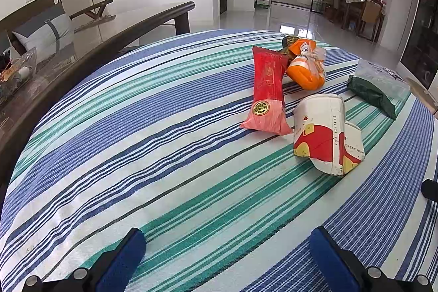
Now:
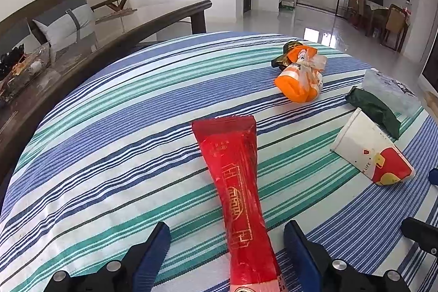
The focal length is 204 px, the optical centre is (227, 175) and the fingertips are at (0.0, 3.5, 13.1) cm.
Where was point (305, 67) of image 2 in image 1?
[310, 58]
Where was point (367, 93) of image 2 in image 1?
[364, 80]
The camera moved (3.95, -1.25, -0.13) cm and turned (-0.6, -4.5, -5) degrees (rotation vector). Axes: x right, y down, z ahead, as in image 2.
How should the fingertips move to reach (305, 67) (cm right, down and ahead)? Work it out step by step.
In image 1: (310, 58)
Lens distortion: too large to triangulate
Depth ≈ 18.6 cm
Right of the camera ≈ 8.4 cm
Down from the camera ≈ -11.7 cm
Offset = (right, down, depth) - fingertips = (8.4, -11.7, 18.6) - (0.0, 3.5, 13.1) = (8.4, -15.2, 5.5) cm
Is that point where the fingertips would close? no
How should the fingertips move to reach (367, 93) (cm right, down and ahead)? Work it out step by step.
In image 1: (364, 80)
Lens distortion: too large to triangulate
Depth ≈ 19.5 cm
Right of the camera ≈ 17.5 cm
Down from the camera ≈ -10.3 cm
Offset = (right, down, depth) - fingertips = (17.5, -10.3, 19.5) - (0.0, 3.5, 13.1) = (17.5, -13.8, 6.4) cm
Is that point where the fingertips would close? no
